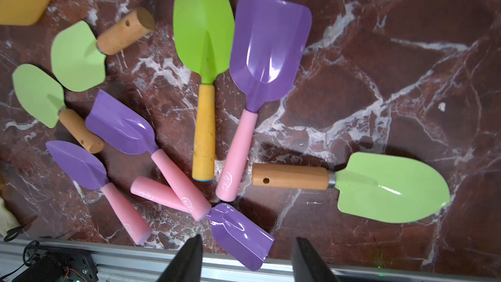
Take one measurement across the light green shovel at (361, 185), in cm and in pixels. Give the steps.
Physical size ≈ 19.3 cm
Opposite edges: (252, 171), (449, 197)
Size in pixels = √((449 - 252)² + (197 - 171)²) = 199 px
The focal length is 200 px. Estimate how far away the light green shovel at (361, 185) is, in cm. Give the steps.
Distance from the camera = focal length × physical size / size in pixels = 200 × 19.3 / 199 = 19.4 cm
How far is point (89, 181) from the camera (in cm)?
33.3
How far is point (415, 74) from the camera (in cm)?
18.0
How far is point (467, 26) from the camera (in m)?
0.162
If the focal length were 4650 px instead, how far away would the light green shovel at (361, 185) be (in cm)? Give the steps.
Distance from the camera = focal length × physical size / size in pixels = 4650 × 19.3 / 199 = 451.0 cm
